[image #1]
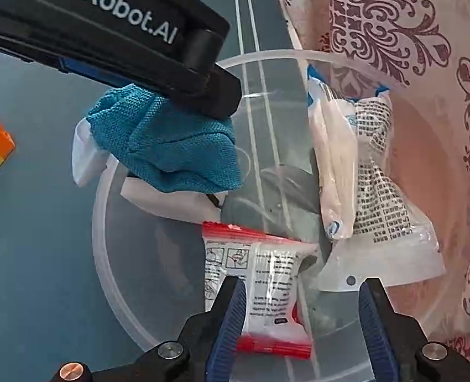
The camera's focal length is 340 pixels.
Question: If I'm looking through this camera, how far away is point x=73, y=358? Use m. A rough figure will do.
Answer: 0.18 meters.

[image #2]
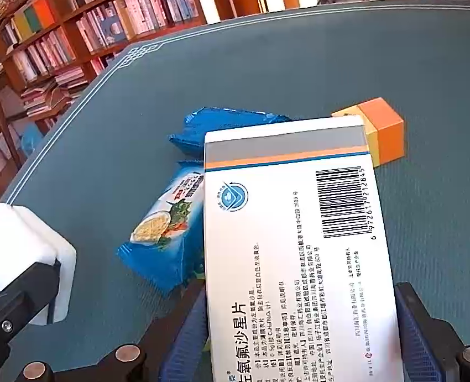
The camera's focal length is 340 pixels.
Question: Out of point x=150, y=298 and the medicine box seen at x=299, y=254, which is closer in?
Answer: The medicine box seen at x=299, y=254.

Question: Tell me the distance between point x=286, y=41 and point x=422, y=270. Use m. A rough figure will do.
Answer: 0.33 meters.

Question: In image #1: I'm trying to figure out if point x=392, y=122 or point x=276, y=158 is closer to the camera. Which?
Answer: Point x=392, y=122.

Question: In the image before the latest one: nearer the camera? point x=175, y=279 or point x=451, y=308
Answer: Point x=451, y=308.

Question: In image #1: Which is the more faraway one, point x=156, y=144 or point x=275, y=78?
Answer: Point x=275, y=78.

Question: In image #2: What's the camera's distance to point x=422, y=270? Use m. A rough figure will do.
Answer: 0.16 meters.

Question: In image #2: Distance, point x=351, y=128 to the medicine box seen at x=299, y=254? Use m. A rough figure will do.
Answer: 0.05 meters.

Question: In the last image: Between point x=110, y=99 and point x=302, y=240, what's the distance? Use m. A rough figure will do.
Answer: 0.43 meters.

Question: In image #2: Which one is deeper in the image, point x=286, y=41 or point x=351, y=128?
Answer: Point x=286, y=41.

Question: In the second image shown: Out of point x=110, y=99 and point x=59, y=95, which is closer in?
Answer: Point x=110, y=99.

